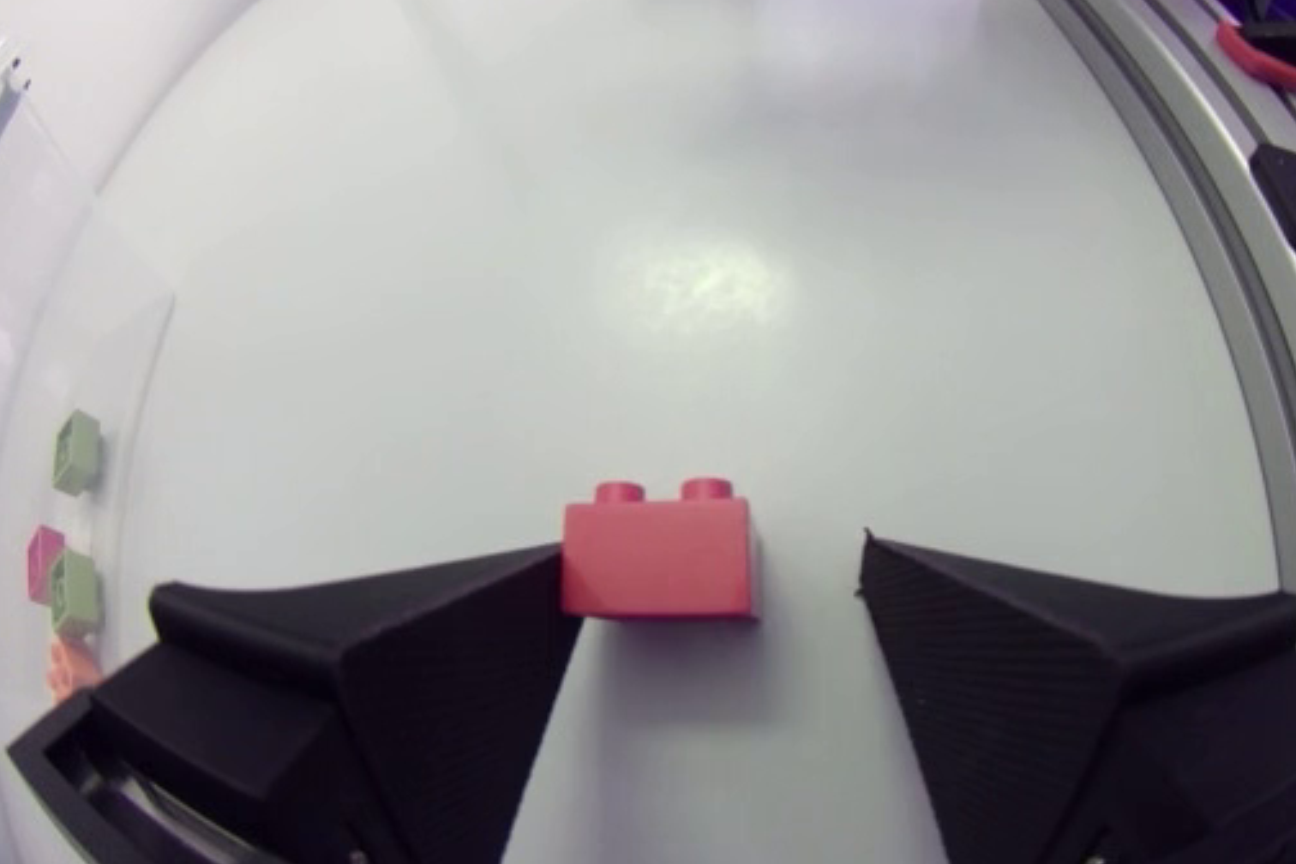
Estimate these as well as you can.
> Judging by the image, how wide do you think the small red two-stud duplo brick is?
roughly 20 millimetres
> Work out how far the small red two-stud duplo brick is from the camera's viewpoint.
I'd estimate 93 millimetres.
